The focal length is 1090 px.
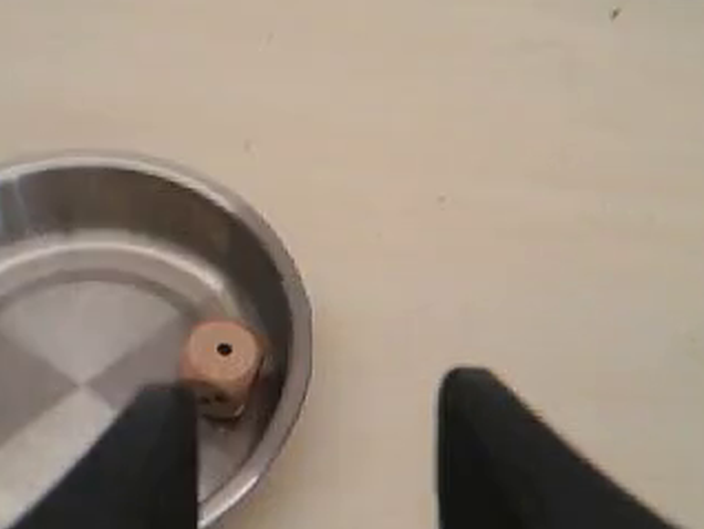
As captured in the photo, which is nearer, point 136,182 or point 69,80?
point 136,182

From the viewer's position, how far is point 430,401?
0.452 m

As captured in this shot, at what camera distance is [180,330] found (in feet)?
1.502

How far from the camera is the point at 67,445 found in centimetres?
42.3

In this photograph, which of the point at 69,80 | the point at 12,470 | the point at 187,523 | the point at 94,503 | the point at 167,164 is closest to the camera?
the point at 94,503

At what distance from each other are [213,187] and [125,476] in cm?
36.4

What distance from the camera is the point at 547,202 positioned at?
521mm

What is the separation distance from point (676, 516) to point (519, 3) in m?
0.297

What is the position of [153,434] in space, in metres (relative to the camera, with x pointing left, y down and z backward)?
(0.018, 0.016, -0.101)

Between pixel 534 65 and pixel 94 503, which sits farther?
pixel 534 65

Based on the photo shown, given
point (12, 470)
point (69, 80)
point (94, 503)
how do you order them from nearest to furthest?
point (94, 503), point (12, 470), point (69, 80)

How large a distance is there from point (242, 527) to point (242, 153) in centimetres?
18.8

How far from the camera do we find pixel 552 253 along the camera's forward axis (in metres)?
0.503

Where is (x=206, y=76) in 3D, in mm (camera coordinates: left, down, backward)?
(74, -97, -553)

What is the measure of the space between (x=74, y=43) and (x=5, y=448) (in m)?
0.233

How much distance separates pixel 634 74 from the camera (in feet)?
1.895

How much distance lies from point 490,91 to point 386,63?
0.183 ft

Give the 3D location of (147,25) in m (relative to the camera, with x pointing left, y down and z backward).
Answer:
(0.109, -0.128, -0.571)

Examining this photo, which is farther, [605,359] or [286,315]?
[605,359]

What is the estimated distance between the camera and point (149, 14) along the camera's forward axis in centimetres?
57.6

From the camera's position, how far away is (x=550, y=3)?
60.8 centimetres

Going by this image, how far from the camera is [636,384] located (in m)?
0.466

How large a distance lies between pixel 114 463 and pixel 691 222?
1.519 ft
